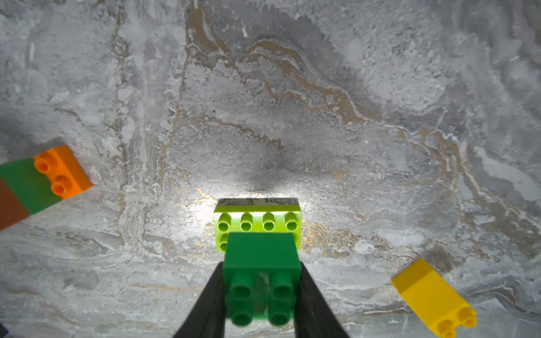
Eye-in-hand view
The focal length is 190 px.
Looking at this photo, what's the depth of pixel x=128, y=121?
roughly 127 mm
Compare the depth of pixel x=392, y=202 and pixel x=168, y=17. Which is farther?
pixel x=392, y=202
what is distance between pixel x=454, y=31 and pixel x=168, y=17
roughly 172 mm
